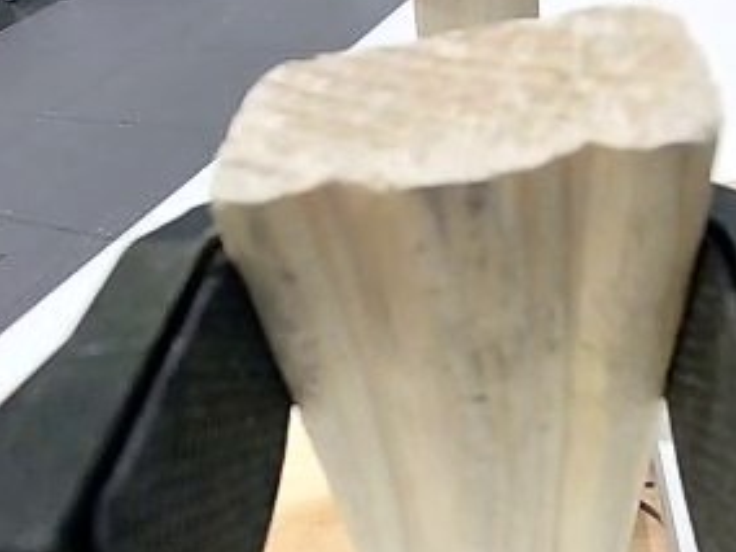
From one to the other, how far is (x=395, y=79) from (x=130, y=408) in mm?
38

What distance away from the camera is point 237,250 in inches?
3.05

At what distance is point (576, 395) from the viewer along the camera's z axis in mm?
84

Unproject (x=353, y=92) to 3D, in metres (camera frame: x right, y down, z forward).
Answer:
(-0.001, -0.019, 0.080)

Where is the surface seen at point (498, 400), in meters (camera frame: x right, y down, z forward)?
(0.014, 0.013, 0.085)

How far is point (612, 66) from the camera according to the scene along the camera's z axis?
71 mm

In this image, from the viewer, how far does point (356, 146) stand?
0.238ft

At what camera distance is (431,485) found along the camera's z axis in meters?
0.099

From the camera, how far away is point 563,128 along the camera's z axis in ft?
0.218

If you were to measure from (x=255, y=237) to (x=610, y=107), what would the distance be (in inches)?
1.35

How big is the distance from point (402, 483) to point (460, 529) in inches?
0.51

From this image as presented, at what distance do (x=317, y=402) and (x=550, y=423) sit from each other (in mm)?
26

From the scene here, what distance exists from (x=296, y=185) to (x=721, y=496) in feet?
0.157

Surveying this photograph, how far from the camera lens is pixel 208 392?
0.249 feet

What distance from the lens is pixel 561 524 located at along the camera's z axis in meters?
0.105

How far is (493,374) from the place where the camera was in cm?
8.1

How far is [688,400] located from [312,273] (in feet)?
0.134

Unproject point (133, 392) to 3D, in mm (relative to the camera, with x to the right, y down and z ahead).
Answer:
(-18, 9, 68)
